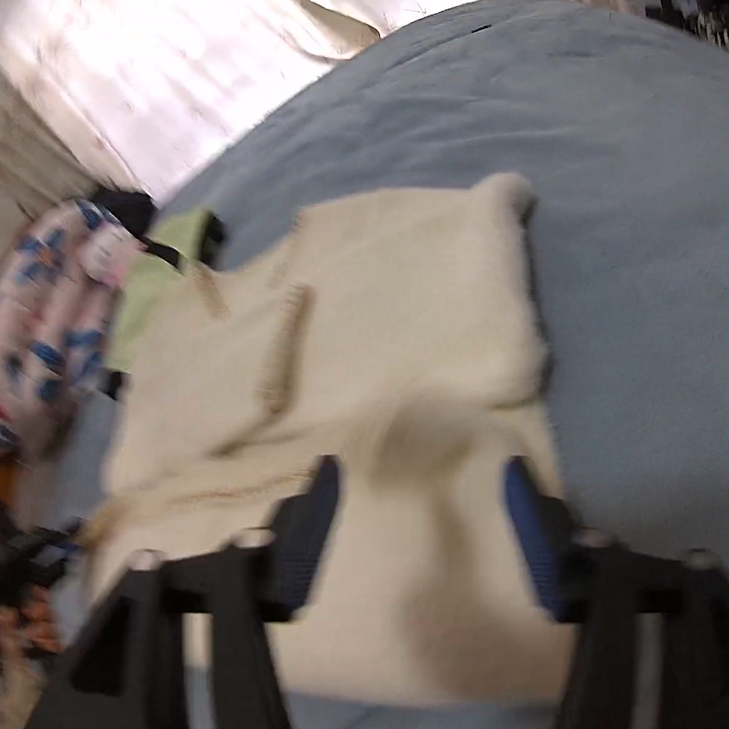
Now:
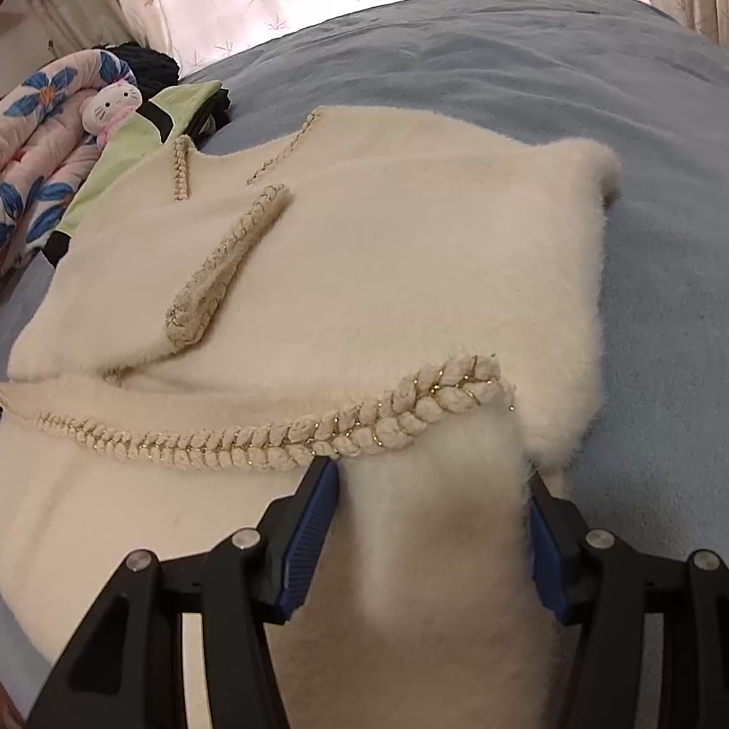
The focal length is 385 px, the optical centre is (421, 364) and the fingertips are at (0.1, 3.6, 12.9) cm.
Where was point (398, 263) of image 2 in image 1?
[402, 314]
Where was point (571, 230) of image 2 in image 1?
[499, 252]
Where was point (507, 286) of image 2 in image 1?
[470, 302]
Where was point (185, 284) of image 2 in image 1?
[258, 371]
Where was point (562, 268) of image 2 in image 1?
[498, 280]
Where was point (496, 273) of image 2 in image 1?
[462, 296]
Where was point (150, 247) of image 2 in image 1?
[214, 358]
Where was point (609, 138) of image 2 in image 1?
[522, 155]
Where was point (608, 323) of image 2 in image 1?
[543, 300]
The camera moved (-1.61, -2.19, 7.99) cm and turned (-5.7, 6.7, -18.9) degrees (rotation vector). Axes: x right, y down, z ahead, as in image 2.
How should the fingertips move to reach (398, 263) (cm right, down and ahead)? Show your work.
Same point in image 1: (402, 314)
Lens distortion: too large to triangulate
Depth by eye: about 16.9 cm
Right of the camera = (x - centre x) * depth / focal length = (398 - 421) * 16.9 / 385 = -1.0 cm
Down from the camera = (y - centre y) * depth / focal length = (263 - 364) * 16.9 / 385 = -4.4 cm
From the fingertips = (right, down, depth) - fingertips = (-1.0, -4.4, 16.9) - (0.1, 3.6, 12.9) = (-1.1, -8.0, 4.0) cm
Between the fingers? no
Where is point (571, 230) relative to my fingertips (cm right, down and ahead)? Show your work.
Same point in image 1: (499, 252)
Lens distortion: too large to triangulate
Depth by eye: about 14.4 cm
Right of the camera: about 6.2 cm
Down from the camera: about -5.5 cm
From the fingertips = (right, down, depth) - fingertips = (6.2, -5.5, 14.4) - (0.1, 3.6, 12.9) = (6.1, -9.1, 1.5) cm
Between the fingers? no
